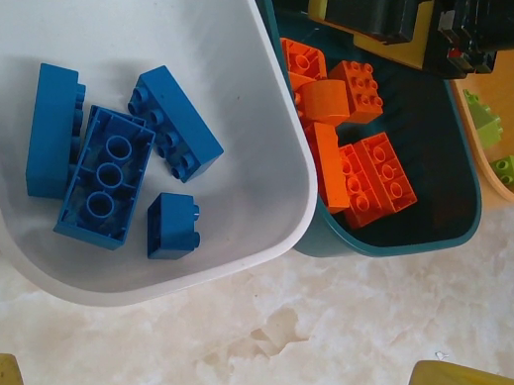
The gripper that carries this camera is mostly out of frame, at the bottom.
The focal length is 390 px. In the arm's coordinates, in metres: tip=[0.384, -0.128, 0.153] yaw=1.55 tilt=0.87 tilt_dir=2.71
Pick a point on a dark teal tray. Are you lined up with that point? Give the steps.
Dark teal tray: at (437, 183)
Spot straight below the gripper: (104, 368)
Offset right in the image ≈ 0.238 m
Offset up in the image ≈ 0.142 m
Image right, in the arm's axes = (cos(yaw), sin(yaw)) = (cos(1.55), sin(1.55)) = (0.021, 1.000)
Image up, in the arm's axes = (-sin(yaw), cos(yaw)) = (-1.000, 0.021)
Move = offset right × image right + offset up × image up = 0.238 × (0.021, 1.000) + 0.142 × (-1.000, 0.021) = (-0.137, 0.241) m
Target = tip + move = (0.384, -0.128) + (-0.137, 0.241) = (0.247, 0.113) m
Distance to move = √((-0.137)² + 0.241²) = 0.277 m
Lined up (within 0.02 m)? 0.277 ≥ 0.02, so no
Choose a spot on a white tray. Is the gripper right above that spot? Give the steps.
White tray: at (229, 73)
Spot straight below the gripper: (104, 368)
Offset right in the image ≈ 0.054 m
Offset up in the image ≈ 0.185 m
Image right, in the arm's axes = (cos(yaw), sin(yaw)) = (cos(1.55), sin(1.55)) = (0.021, 1.000)
Image up, in the arm's axes = (-sin(yaw), cos(yaw)) = (-1.000, 0.021)
Move = offset right × image right + offset up × image up = 0.054 × (0.021, 1.000) + 0.185 × (-1.000, 0.021) = (-0.184, 0.058) m
Target = tip + move = (0.384, -0.128) + (-0.184, 0.058) = (0.200, -0.070) m
Distance to move = √((-0.184)² + 0.058²) = 0.193 m
Lined up (within 0.02 m)? 0.193 ≥ 0.02, so no
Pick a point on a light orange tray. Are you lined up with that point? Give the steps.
Light orange tray: at (506, 197)
Spot straight below the gripper: (104, 368)
Offset right in the image ≈ 0.287 m
Offset up in the image ≈ 0.131 m
Image right, in the arm's axes = (cos(yaw), sin(yaw)) = (cos(1.55), sin(1.55)) = (0.021, 1.000)
Image up, in the arm's axes = (-sin(yaw), cos(yaw)) = (-1.000, 0.021)
Move = offset right × image right + offset up × image up = 0.287 × (0.021, 1.000) + 0.131 × (-1.000, 0.021) = (-0.125, 0.290) m
Target = tip + move = (0.384, -0.128) + (-0.125, 0.290) = (0.259, 0.162) m
Distance to move = √((-0.125)² + 0.290²) = 0.316 m
Lined up (within 0.02 m)? 0.316 ≥ 0.02, so no
